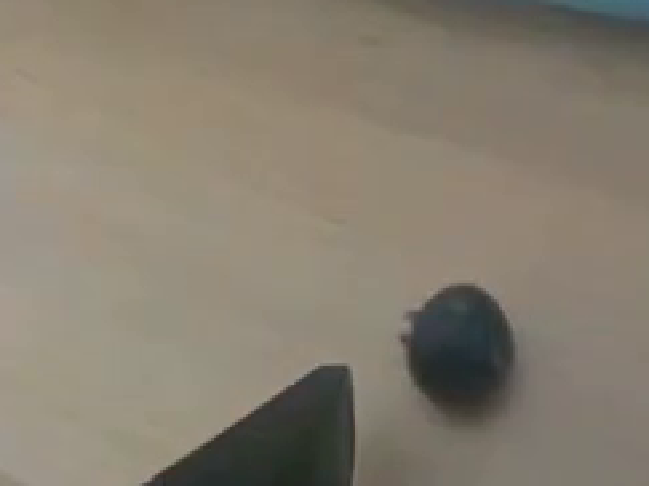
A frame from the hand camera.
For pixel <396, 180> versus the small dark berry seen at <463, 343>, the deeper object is pixel <396, 180>.
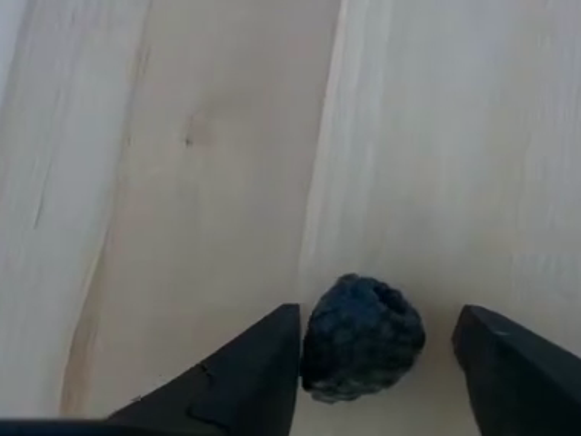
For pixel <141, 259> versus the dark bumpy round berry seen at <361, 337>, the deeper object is pixel <141, 259>.
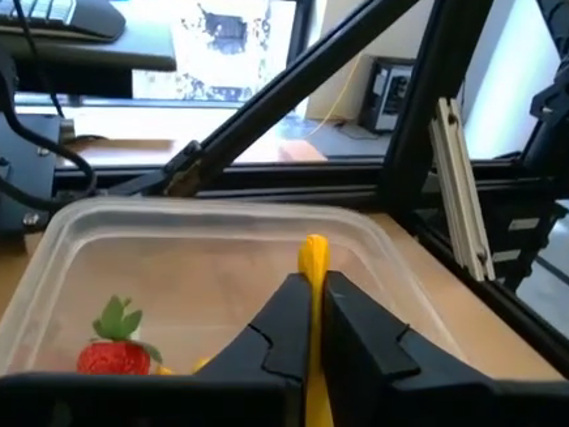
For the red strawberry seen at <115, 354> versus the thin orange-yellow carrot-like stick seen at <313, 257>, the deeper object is the red strawberry.
